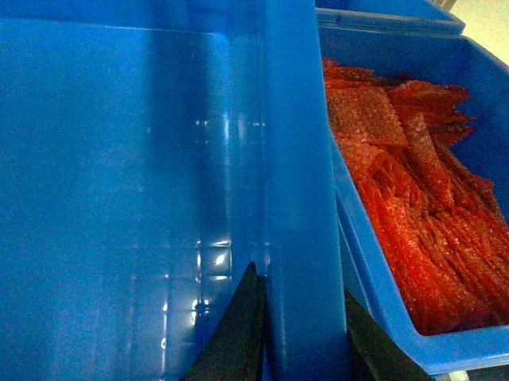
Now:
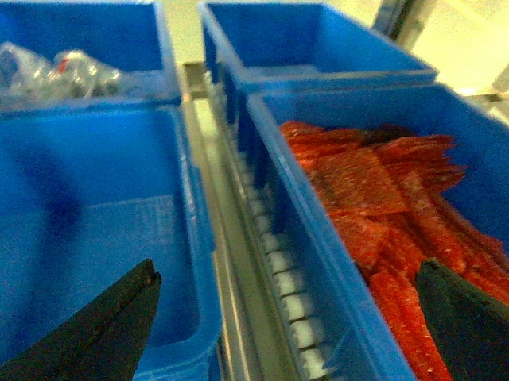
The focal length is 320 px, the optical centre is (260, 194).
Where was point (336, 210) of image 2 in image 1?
[338, 134]
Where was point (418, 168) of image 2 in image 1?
[426, 113]
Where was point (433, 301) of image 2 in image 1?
on the gripper
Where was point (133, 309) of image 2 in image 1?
on the gripper
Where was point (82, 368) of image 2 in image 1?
on the gripper
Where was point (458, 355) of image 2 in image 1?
on the gripper
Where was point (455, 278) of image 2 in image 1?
on the gripper
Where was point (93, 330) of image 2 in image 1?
on the gripper
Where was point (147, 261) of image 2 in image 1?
on the gripper
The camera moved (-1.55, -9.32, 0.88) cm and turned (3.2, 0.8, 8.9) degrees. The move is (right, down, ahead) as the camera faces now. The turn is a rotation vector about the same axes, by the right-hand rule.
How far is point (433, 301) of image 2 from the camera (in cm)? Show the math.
Same point in image 1: it moves with the camera, so can't triangulate
Depth ≈ 9.3 cm
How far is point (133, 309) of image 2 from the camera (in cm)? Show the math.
Same point in image 1: it moves with the camera, so can't triangulate
Depth ≈ 8.4 cm
